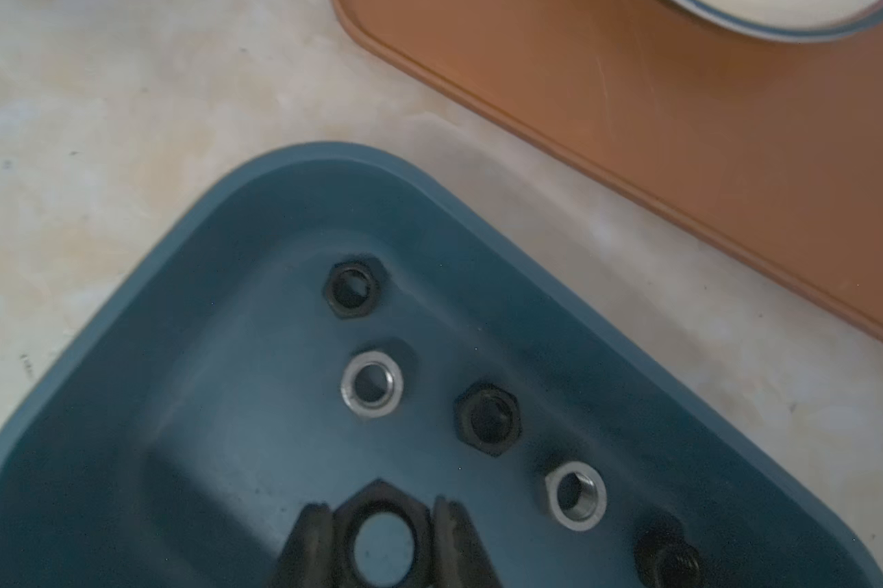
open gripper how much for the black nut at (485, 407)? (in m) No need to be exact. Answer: approximately 0.03 meters
